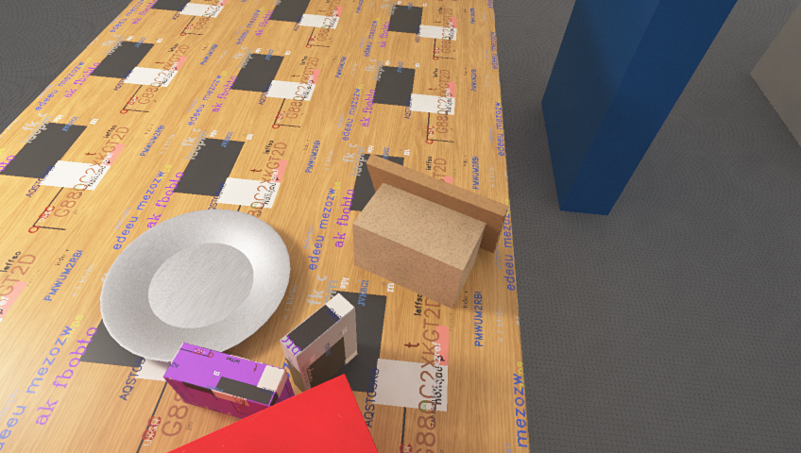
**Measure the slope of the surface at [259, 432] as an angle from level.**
0°

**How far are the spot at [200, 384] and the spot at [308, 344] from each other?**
4 inches

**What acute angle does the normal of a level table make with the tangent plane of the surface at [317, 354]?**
0°

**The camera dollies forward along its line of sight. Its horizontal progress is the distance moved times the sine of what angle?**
40°

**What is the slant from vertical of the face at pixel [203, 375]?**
90°

